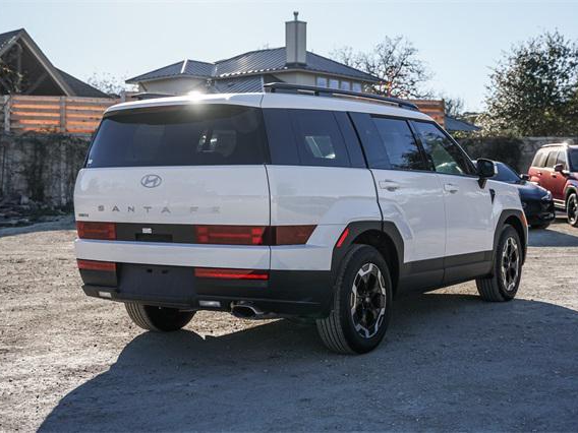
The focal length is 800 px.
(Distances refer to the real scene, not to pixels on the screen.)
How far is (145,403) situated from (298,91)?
8.69ft

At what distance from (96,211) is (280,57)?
37592mm

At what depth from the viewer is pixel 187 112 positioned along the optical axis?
18.9ft

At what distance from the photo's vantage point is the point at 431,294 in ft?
30.1

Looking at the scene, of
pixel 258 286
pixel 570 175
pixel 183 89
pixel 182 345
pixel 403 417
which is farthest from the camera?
pixel 183 89

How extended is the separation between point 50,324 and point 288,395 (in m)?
3.19

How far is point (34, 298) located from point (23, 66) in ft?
85.3

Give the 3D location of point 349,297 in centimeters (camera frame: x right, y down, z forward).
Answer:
(44, 59, 585)

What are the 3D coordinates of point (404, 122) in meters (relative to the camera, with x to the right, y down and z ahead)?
(1.03, -0.84, 7.15)

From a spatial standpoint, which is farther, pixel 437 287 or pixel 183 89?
pixel 183 89

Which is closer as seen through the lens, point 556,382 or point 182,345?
point 556,382

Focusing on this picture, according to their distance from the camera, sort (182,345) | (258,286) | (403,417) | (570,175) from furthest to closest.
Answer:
(570,175), (182,345), (258,286), (403,417)

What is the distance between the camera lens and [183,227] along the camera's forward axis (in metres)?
5.58

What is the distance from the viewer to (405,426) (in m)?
4.41

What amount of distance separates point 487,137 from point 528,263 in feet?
51.1

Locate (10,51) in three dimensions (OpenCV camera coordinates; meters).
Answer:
(-10.77, -6.40, 30.83)

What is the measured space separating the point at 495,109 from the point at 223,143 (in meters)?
30.6

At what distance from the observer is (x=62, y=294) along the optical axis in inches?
357

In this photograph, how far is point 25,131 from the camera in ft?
82.8

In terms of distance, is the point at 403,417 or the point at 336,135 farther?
the point at 336,135

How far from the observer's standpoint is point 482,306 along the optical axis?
8266 mm

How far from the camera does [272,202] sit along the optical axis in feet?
17.6

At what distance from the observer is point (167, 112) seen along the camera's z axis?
5873 mm
